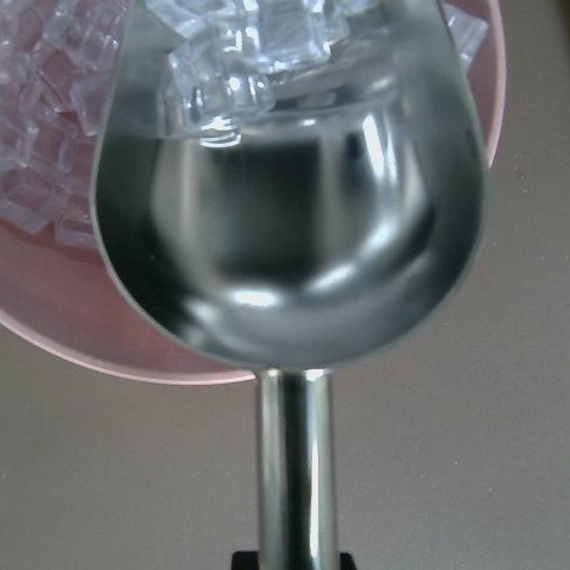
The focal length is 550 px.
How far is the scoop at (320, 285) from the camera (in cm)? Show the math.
True span: about 8.4 cm
Edges: (118, 285), (454, 285)
Span in pixels = 454 - 118 = 336 px
Distance from the camera = focal length * true span / span in pixels = 550 * 8.4 / 336 = 13.8 cm
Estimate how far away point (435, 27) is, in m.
0.145
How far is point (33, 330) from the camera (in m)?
0.169
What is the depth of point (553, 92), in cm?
28.2
